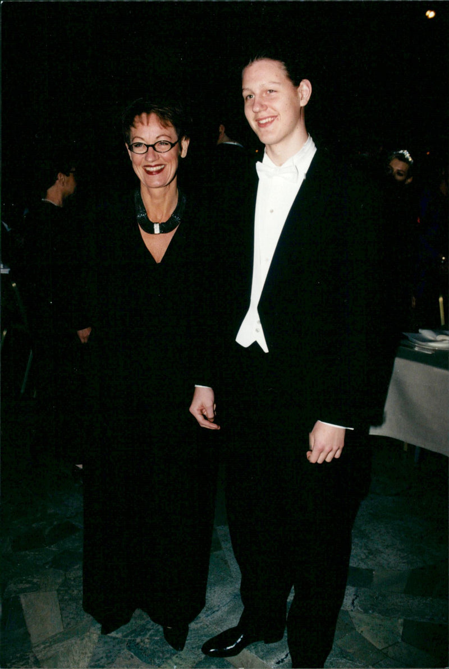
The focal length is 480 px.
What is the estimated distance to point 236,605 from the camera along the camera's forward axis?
1894 mm

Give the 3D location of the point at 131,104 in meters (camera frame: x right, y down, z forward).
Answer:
(-0.29, -0.71, 1.48)

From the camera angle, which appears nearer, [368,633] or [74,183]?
[368,633]

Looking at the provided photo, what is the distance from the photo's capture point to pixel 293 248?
4.27ft

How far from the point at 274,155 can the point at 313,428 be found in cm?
78

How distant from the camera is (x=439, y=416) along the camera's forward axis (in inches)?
74.9

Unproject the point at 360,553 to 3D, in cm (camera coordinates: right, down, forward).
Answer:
(62, 100, 221)

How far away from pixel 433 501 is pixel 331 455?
1.65 metres

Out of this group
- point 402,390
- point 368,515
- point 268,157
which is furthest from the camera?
point 368,515

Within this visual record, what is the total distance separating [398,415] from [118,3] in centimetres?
457

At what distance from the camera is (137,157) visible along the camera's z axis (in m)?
1.51

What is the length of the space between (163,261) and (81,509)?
1637 mm

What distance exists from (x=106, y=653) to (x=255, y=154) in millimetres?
2703

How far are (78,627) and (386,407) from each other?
1.51m

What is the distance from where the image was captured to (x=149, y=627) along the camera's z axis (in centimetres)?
178

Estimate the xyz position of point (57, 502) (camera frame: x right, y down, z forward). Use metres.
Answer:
(-0.89, 0.90, 2.57)

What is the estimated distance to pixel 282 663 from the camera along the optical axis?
5.35ft

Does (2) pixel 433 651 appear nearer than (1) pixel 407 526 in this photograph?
Yes

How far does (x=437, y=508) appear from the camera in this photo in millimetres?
2578

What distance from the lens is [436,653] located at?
1681 millimetres

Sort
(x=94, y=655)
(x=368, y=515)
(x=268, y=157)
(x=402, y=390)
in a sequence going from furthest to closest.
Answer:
(x=368, y=515) > (x=402, y=390) > (x=94, y=655) > (x=268, y=157)

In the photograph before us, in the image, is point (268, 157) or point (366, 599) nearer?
point (268, 157)

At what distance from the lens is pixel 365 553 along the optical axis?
2.21 meters
